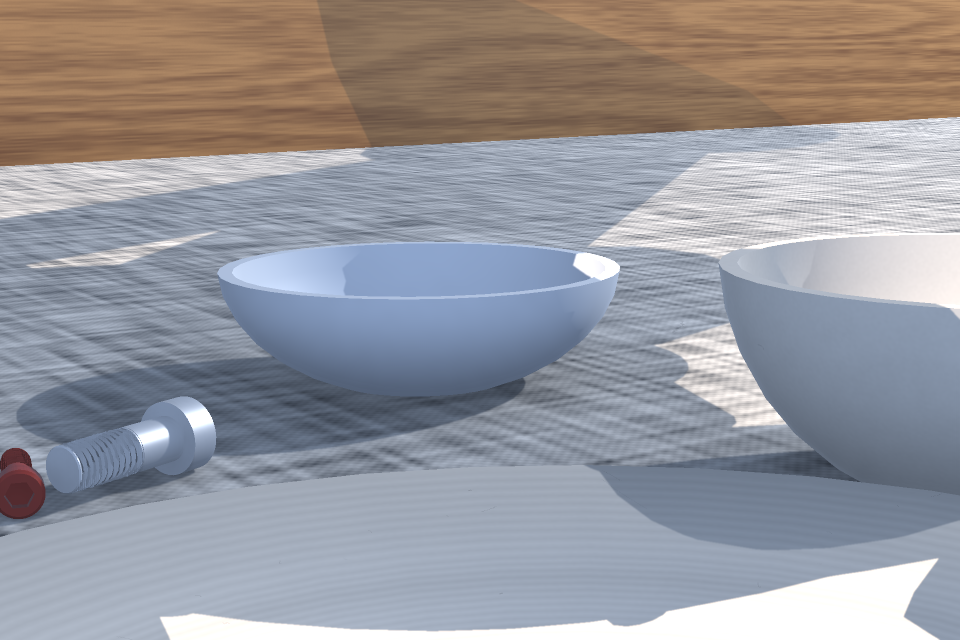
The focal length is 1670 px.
### does the spot at (462, 296) sit closer to the lens than the spot at (547, 45) does
yes

### How far off is the bolt located at (19, 485) from whoever took this picture? Give it in inches. No need to be exact. Answer in a sentence.
From where the picture was taken, the bolt located at (19, 485) is about 10 in away.

### How far is it from the spot at (547, 45) over to the bowl located at (419, 328)? Give it in inches. No need to be exact. Answer in a sentence.
The 3D distance between the spot at (547, 45) and the bowl located at (419, 328) comes to 32 in.

### What depth does the camera see the bowl located at (419, 328) at? Give it in inches. No need to be exact. Answer in a sentence.
From the lens, the bowl located at (419, 328) is about 12 in away.

### Say the depth of the spot at (683, 140). Give it in inches. No need to be exact. Answer in a sentence.
From where the picture was taken, the spot at (683, 140) is about 42 in away.

### Depth check: which is nearer the camera, the spot at (440, 70) or the spot at (569, 309)? Answer in a sentence.
In the comparison between the spot at (440, 70) and the spot at (569, 309), the closer to the camera is the spot at (569, 309).

